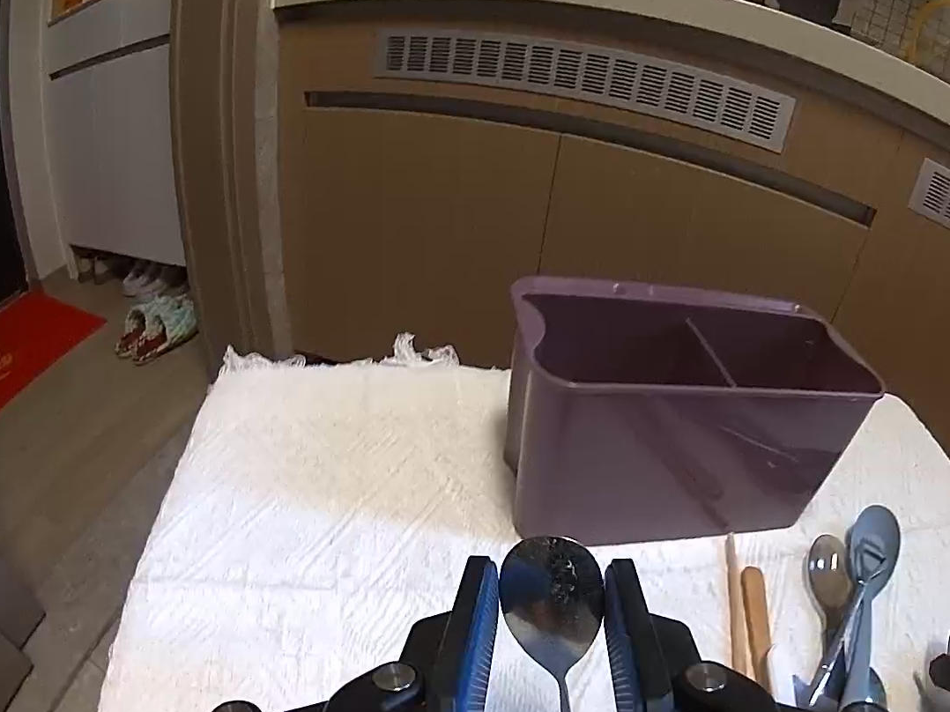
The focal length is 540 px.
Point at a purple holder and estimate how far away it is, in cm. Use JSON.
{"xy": [660, 412], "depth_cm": 22.0}
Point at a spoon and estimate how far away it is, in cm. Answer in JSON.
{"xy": [552, 588], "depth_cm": 12.1}
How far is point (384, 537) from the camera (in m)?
0.263
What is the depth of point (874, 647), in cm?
24.9
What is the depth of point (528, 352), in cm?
21.7
